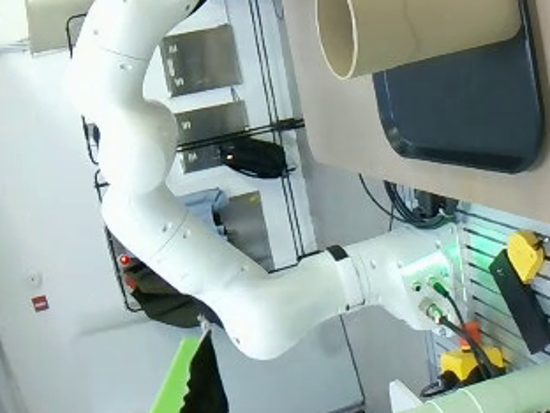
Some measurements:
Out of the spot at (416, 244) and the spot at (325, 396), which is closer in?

The spot at (416, 244)

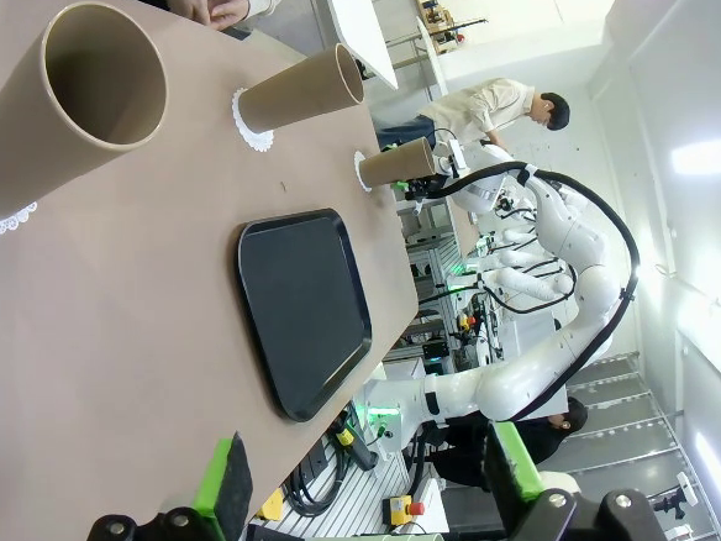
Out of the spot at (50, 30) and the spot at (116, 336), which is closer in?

The spot at (50, 30)

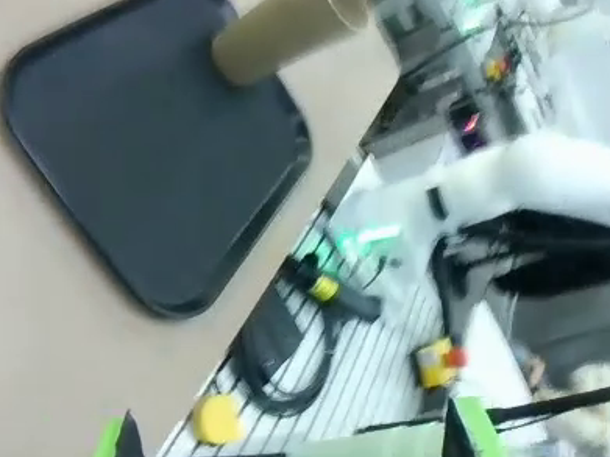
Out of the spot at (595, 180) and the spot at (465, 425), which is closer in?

The spot at (465, 425)

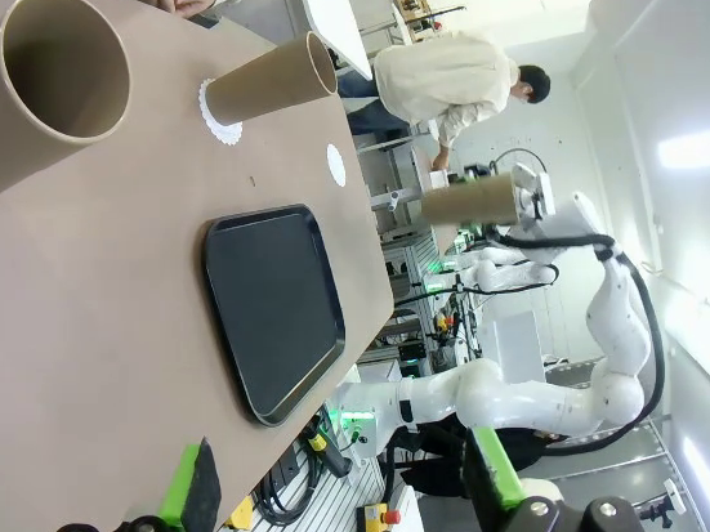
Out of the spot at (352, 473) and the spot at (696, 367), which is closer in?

The spot at (352, 473)

